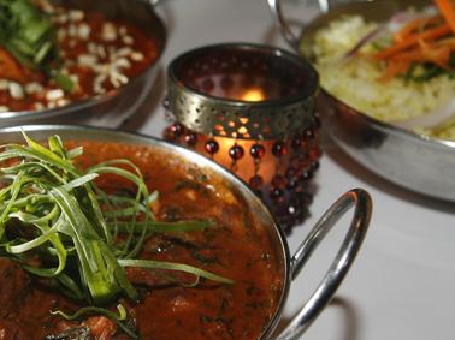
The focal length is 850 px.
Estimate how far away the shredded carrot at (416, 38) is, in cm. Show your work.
Edge pixels: (374, 57), (448, 27)
True size ≈ 4.5 cm
Size in pixels = √((448 - 374)² + (57 - 27)²) = 80 px
Distance from the camera = focal length × true size / size in pixels = 850 × 4.5 / 80 = 47.8 cm
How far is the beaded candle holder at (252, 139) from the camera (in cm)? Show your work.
Edge pixels: (285, 50), (286, 232)
True size ≈ 8.7 cm
Size in pixels = √((286 - 285)² + (232 - 50)²) = 182 px
Distance from the camera = focal length × true size / size in pixels = 850 × 8.7 / 182 = 40.6 cm
